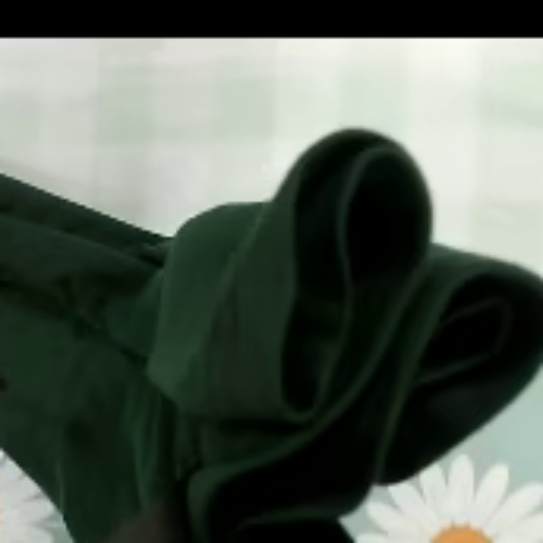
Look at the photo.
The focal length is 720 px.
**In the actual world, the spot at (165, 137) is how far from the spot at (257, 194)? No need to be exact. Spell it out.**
Seventy-one millimetres.

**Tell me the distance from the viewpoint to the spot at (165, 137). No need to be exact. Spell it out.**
Four hundred seventy-two millimetres.

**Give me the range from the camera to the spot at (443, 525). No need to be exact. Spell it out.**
Four hundred twenty-five millimetres.

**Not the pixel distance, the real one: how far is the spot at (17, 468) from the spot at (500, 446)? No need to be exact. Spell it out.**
Three hundred three millimetres.

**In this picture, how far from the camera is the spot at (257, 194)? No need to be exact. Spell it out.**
Four hundred sixty millimetres.

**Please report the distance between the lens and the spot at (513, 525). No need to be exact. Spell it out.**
Four hundred twenty millimetres.

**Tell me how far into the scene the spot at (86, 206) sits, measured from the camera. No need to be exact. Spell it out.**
Four hundred seventy-two millimetres.

